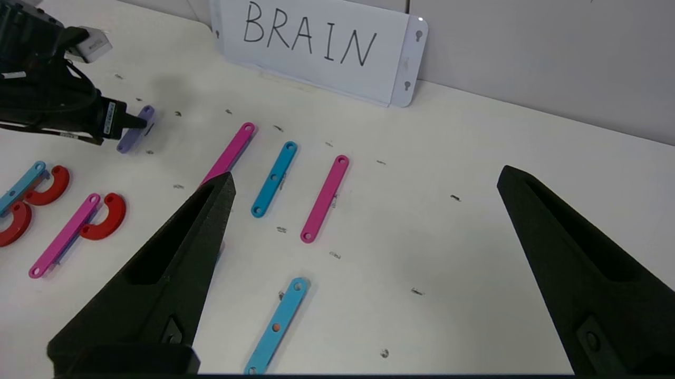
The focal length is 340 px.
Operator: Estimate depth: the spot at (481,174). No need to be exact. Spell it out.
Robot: forty-four centimetres
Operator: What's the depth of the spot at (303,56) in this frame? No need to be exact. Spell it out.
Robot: fifty-one centimetres
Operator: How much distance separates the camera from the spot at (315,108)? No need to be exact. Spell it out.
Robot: fifty-one centimetres
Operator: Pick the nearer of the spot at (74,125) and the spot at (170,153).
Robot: the spot at (74,125)
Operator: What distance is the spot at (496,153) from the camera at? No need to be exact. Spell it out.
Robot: forty-five centimetres
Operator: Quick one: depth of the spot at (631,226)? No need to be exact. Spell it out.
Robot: thirty-nine centimetres
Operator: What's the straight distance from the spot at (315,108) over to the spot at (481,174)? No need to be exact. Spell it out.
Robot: twenty-five centimetres
